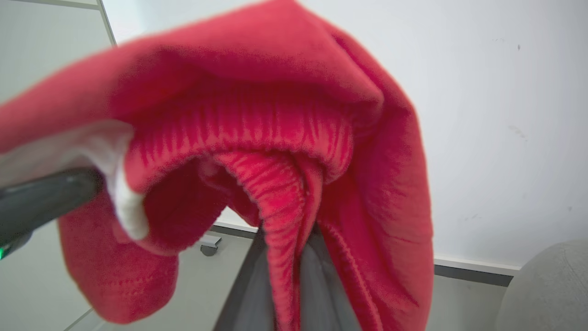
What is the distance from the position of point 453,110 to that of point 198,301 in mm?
857

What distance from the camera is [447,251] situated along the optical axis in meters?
0.621

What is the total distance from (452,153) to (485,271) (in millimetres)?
363

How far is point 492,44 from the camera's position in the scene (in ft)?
1.302

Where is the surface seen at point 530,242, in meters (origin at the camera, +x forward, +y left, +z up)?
(0.513, -0.576, -0.144)

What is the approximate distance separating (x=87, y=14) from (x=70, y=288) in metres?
0.770

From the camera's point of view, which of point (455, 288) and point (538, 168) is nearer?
point (538, 168)

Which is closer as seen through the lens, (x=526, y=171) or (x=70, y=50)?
(x=526, y=171)

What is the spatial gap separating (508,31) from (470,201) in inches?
14.21

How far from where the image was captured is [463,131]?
48.3cm

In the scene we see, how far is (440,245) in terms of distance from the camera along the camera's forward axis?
0.625m

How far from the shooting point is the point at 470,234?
22.61 inches

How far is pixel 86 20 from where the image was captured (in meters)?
0.597

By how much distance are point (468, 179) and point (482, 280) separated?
293 mm

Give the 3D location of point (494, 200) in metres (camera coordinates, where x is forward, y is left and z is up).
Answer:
(0.512, -0.476, -0.041)

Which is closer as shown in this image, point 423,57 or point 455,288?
point 423,57

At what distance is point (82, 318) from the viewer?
0.601 m

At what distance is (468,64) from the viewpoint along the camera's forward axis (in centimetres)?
42.7

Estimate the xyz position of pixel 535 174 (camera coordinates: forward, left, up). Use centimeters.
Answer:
(45.2, -51.9, 1.7)

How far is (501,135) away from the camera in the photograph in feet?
1.487

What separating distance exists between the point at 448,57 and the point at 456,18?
68 millimetres
